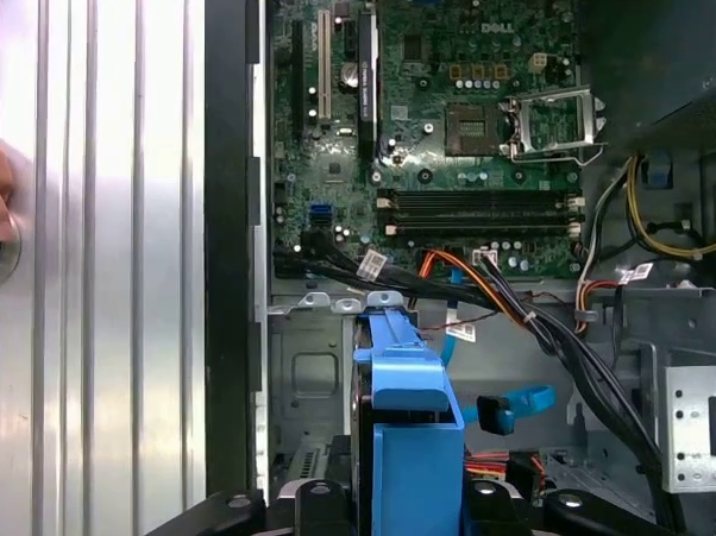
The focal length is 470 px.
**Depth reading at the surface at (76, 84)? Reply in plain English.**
Depth: 39 centimeters.

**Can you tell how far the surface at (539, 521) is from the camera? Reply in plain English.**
Maybe 11 centimeters.

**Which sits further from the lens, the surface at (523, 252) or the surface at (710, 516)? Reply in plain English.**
The surface at (523, 252) is the farther one.

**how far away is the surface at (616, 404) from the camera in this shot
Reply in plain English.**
The camera is 27 centimeters from the surface at (616, 404).

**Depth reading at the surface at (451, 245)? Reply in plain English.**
Around 36 centimeters.

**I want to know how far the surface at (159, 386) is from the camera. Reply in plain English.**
Somewhere near 38 centimeters.

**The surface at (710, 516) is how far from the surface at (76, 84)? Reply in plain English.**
Around 53 centimeters.

